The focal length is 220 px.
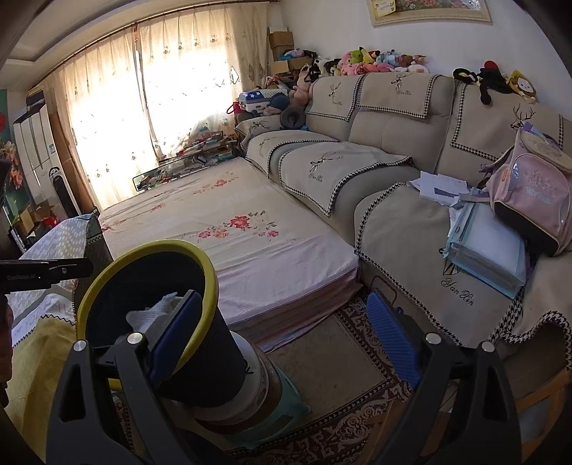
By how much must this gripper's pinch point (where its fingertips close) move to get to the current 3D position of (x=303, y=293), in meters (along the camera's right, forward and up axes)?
(0.068, 0.643, -0.178)

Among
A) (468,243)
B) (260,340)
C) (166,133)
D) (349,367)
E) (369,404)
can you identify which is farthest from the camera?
(166,133)

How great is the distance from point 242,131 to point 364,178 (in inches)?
59.21

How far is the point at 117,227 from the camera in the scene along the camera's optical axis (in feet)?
4.77

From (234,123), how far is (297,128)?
1.02 metres

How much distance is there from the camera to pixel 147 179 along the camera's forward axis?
2071 millimetres

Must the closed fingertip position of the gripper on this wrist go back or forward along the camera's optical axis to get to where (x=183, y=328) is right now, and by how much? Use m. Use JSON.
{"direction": "back", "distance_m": 0.042}

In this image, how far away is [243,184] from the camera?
164.0 cm

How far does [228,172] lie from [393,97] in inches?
59.61

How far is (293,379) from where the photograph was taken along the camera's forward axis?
0.66m

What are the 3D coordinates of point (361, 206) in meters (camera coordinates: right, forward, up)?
(0.281, 0.765, 0.100)

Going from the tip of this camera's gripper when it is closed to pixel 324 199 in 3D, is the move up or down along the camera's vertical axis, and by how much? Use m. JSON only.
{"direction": "up", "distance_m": 0.187}

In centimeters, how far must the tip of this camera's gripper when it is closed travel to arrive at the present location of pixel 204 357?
16.9

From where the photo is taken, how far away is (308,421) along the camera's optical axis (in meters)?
0.53

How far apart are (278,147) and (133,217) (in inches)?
51.66

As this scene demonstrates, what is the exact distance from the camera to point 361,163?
2.973 feet

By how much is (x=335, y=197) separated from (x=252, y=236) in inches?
17.66

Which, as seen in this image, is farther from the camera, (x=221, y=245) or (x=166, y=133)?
(x=166, y=133)

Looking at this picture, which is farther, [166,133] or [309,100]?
[166,133]

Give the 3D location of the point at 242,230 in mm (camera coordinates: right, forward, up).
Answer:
(-217, 1140, 18)

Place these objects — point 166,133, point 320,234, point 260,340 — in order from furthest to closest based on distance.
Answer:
point 166,133 → point 320,234 → point 260,340

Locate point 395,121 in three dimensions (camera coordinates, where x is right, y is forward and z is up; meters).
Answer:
(0.644, 1.037, 0.652)

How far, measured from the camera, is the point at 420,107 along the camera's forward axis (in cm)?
85.8

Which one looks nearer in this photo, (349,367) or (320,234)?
(349,367)

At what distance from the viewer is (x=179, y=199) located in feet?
5.34

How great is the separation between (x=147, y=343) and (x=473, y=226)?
2.148ft

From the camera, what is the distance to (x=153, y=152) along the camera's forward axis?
7.205ft
